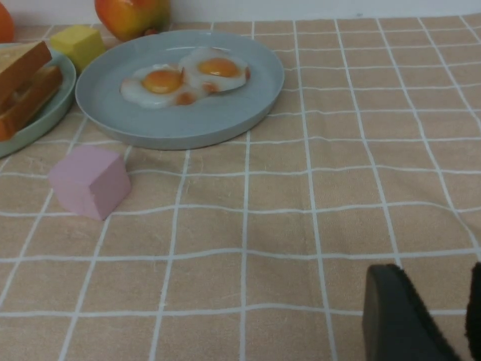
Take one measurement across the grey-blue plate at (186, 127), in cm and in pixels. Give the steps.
True size: about 18.5 cm
Opposite edges: (76, 100), (283, 80)
Apparent size = sqrt((283 - 76)^2 + (100 - 80)^2) = 208 px
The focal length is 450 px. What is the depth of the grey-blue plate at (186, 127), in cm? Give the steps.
Distance from the camera = focal length * true size / apparent size = 450 * 18.5 / 208 = 40.0 cm
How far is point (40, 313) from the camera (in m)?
0.26
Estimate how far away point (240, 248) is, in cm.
29.3
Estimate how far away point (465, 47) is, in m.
0.48
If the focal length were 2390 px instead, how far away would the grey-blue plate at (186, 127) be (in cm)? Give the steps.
Distance from the camera = focal length * true size / apparent size = 2390 * 18.5 / 208 = 212.6 cm
